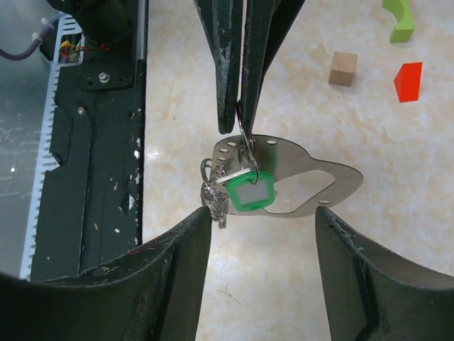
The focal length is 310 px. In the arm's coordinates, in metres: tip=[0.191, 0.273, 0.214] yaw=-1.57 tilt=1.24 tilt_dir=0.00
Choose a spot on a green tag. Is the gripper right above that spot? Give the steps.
Green tag: pixel (252, 197)
Where the gripper would land: (263, 214)
Error right in the picture ≈ -0.005 m
Error up in the picture ≈ 0.005 m
Picture right, in the arm's axes = (cos(yaw), sin(yaw)) = (cos(-1.57), sin(-1.57)) = (0.001, -1.000)
Picture up, in the arm's axes = (-sin(yaw), cos(yaw)) = (1.000, 0.001)
Move = error right × picture right + error up × picture up = -0.005 × (0.001, -1.000) + 0.005 × (1.000, 0.001) = (0.005, 0.005) m
New position = tip + move = (0.191, 0.273) + (0.005, 0.005) = (0.196, 0.278) m
Length of the move = √(0.005² + 0.005²) = 0.007 m
Lined up (within 0.02 m)? 0.007 < 0.02, so yes
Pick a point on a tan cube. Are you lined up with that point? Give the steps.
Tan cube: pixel (343, 60)
Where the gripper would land: (263, 214)
Error right in the picture ≈ 0.097 m
Error up in the picture ≈ 0.238 m
Picture right, in the arm's axes = (cos(yaw), sin(yaw)) = (cos(-1.57), sin(-1.57)) = (0.001, -1.000)
Picture up, in the arm's axes = (-sin(yaw), cos(yaw)) = (1.000, 0.001)
Move = error right × picture right + error up × picture up = 0.097 × (0.001, -1.000) + 0.238 × (1.000, 0.001) = (0.238, -0.097) m
New position = tip + move = (0.191, 0.273) + (0.238, -0.097) = (0.429, 0.176) m
Length of the move = √(0.238² + (-0.097)²) = 0.257 m
Lined up (within 0.02 m)? 0.257 ≥ 0.02, so no
